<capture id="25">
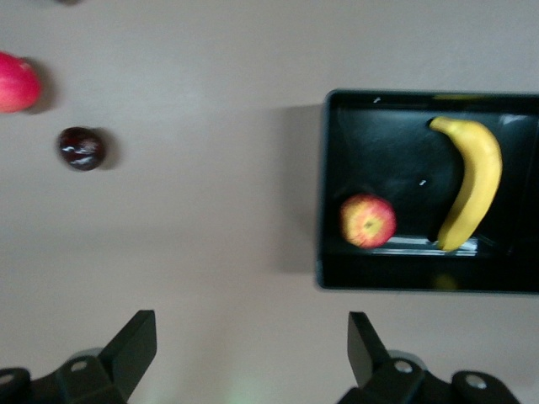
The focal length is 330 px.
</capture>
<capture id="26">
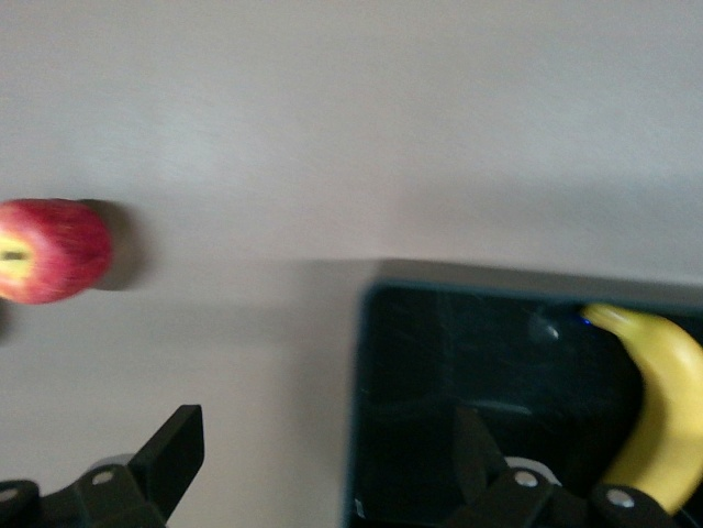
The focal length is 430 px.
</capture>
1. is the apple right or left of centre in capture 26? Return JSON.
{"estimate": "left"}
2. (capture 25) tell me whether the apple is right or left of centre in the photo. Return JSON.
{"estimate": "right"}
